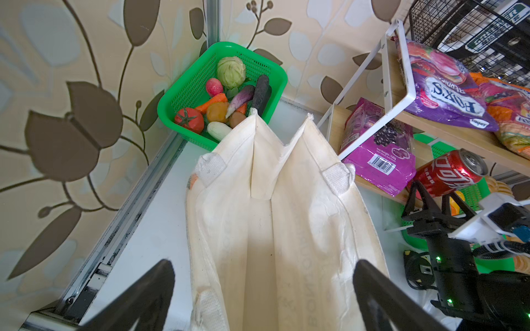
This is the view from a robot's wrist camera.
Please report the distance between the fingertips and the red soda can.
41.6 centimetres in a straight line.
